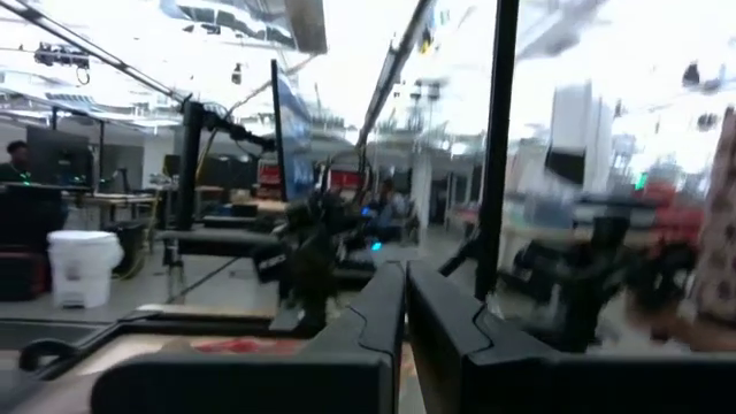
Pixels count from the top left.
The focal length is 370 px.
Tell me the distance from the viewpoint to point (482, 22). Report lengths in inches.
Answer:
153.4 in
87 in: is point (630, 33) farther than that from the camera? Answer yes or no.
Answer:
yes
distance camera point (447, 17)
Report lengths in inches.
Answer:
157.0 in
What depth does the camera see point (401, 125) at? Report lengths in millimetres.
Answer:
4795 mm
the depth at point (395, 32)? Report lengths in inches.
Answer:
163.9 in
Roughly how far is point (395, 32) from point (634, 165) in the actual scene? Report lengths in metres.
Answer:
2.745 m
